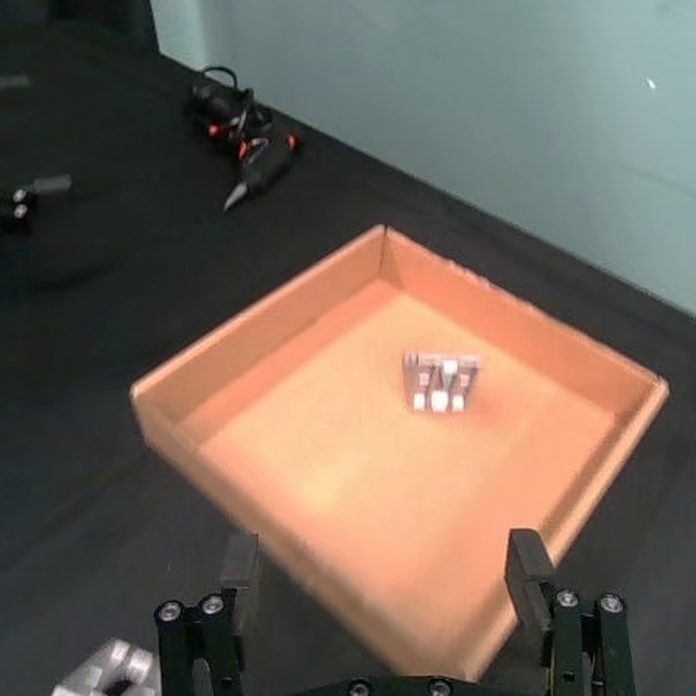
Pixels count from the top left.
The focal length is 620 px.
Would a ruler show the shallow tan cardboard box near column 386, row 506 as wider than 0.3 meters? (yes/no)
No
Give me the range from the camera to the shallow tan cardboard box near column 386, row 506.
30.9 centimeters
